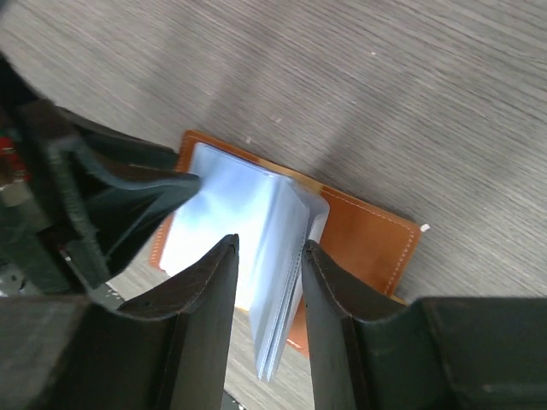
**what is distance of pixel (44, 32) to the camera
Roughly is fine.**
Around 253 mm.

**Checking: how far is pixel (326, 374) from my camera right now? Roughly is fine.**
Approximately 78 mm.

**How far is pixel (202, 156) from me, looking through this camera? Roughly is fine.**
The depth is 216 mm.

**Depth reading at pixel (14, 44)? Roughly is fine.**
I'd estimate 268 mm.

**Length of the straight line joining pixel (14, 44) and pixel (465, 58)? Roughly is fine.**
Roughly 326 mm in a straight line.

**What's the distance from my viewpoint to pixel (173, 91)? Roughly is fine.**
Estimated at 221 mm.

